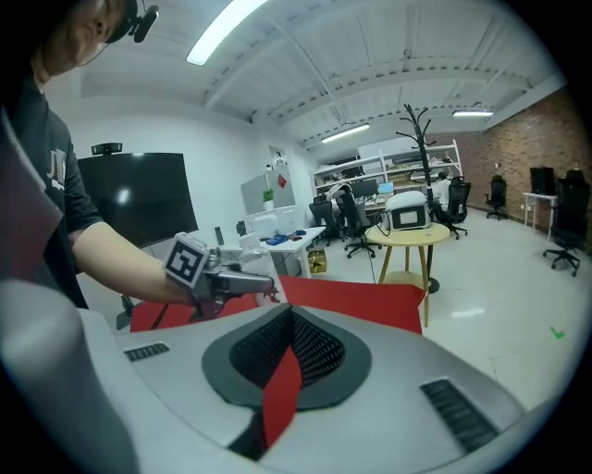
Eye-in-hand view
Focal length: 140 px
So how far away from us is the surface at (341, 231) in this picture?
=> Roughly 324 cm.
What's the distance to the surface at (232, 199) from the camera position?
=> Roughly 183 cm.
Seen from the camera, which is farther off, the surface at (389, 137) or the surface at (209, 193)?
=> The surface at (389, 137).
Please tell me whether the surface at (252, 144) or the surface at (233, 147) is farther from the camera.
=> The surface at (252, 144).
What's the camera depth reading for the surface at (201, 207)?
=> Roughly 146 cm.
